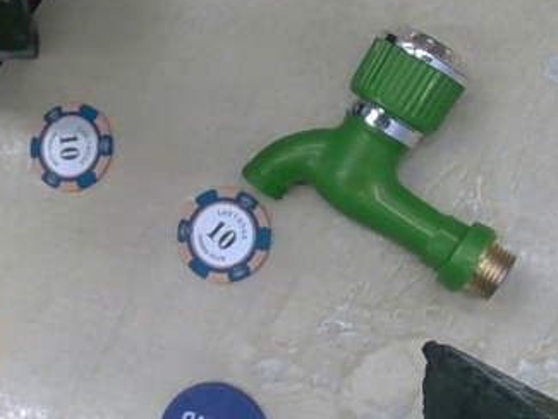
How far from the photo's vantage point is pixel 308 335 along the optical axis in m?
0.307

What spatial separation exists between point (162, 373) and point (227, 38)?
0.483ft

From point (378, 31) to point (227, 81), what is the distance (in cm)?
6.6

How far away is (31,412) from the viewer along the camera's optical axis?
32.5 centimetres

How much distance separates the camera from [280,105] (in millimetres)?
317

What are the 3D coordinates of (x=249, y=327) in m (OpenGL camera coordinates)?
(-0.013, -0.049, -0.311)

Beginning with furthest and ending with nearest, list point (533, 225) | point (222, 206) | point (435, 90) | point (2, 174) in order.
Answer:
point (2, 174) → point (222, 206) → point (533, 225) → point (435, 90)

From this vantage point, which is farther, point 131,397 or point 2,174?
point 2,174

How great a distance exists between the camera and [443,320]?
29.8 centimetres

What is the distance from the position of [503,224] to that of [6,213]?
0.216 m

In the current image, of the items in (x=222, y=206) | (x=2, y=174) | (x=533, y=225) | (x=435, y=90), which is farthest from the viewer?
(x=2, y=174)

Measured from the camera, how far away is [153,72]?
1.078 ft

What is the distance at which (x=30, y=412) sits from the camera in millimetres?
325

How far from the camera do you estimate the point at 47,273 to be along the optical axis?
1.081ft

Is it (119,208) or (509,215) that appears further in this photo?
(119,208)

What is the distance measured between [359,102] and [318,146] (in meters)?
0.023

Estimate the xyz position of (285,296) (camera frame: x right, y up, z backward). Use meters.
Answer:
(0.002, -0.036, -0.310)

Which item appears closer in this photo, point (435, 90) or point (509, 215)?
point (435, 90)

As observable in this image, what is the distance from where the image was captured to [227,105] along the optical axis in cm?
32.1

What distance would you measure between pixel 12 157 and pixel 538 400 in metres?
0.283

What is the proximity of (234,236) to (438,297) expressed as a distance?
8.6 centimetres

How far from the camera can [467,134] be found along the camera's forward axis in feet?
0.994

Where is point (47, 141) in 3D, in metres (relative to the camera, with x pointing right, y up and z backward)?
(-0.106, 0.031, -0.333)
